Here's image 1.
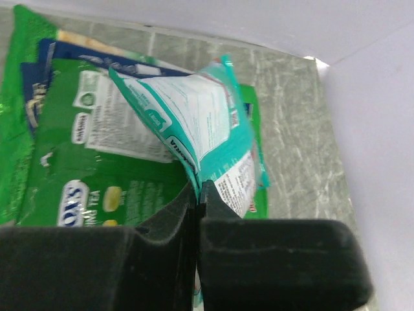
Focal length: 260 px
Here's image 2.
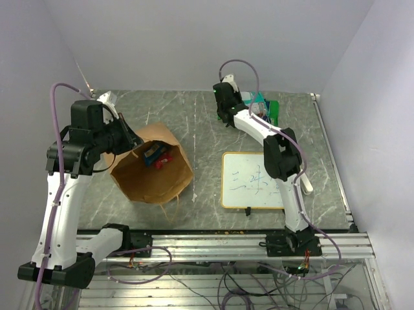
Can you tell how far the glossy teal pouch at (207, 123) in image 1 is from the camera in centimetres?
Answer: 15.8
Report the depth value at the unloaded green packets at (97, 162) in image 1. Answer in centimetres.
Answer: 17.2
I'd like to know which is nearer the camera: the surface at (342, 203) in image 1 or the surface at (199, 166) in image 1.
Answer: surface at (199, 166) in image 1
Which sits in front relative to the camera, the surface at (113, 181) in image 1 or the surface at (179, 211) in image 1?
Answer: surface at (179, 211) in image 1
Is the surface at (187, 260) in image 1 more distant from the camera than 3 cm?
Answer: yes
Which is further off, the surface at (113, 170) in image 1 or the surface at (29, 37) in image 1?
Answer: surface at (29, 37) in image 1
